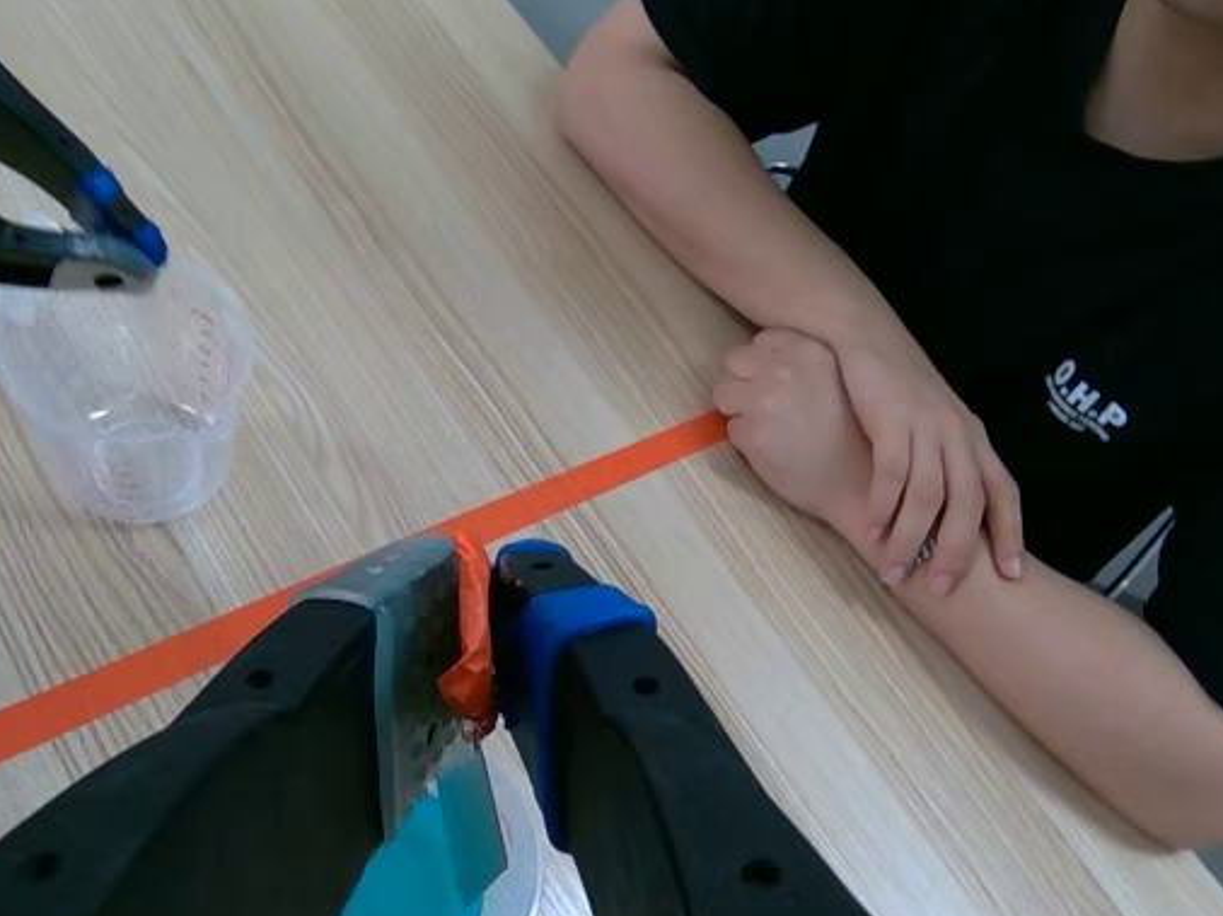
Query: If a pan meant to centre the cup went the wrong way, which edge of the view would the cup drift toward, left or right?
A) left
B) right
Result: A) left
Query: Suppose the picture is spun 180°: on which side of the forearm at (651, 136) does the cup land, right or left?
A) right
B) left
Result: A) right
